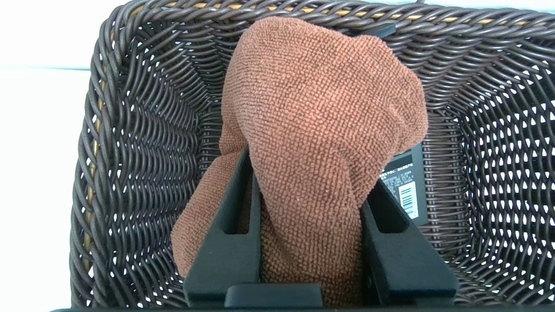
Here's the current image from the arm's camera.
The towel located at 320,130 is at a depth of 11.2 centimeters.
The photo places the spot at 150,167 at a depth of 17.6 centimeters.
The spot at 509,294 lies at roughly 18.6 centimeters from the camera.
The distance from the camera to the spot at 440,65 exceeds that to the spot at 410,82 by 5.7 centimeters.
